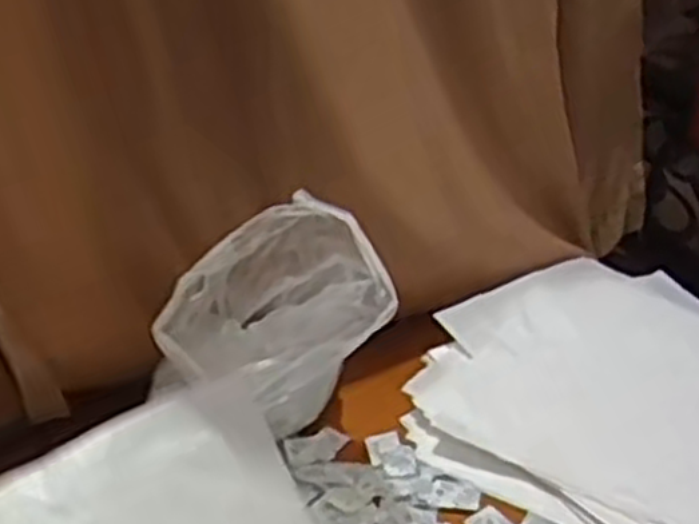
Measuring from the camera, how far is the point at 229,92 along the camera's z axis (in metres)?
0.795

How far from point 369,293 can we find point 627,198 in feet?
2.066

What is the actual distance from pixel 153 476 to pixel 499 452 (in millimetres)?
512

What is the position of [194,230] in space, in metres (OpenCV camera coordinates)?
(-0.127, -0.025, 0.863)

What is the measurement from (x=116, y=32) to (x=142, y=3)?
32 millimetres

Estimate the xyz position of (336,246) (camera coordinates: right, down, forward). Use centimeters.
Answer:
(-0.8, -1.1, 74.9)

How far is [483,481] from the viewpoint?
0.827 metres

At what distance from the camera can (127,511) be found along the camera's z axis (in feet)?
1.151

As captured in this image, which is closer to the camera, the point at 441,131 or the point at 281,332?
the point at 281,332

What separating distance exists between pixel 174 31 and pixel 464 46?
0.896ft

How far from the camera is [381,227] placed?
2.862 feet

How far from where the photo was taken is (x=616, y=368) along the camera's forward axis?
2.924 feet

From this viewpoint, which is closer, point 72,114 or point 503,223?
point 72,114

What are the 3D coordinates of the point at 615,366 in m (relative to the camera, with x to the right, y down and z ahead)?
(0.244, 0.096, 0.894)

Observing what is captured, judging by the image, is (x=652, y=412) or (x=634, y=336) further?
(x=634, y=336)

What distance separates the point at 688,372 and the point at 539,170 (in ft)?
0.846

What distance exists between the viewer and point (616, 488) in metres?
0.787

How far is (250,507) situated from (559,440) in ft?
1.695

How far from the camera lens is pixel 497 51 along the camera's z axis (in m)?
0.921

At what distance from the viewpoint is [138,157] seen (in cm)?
82.9

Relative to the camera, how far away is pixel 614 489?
30.97 inches
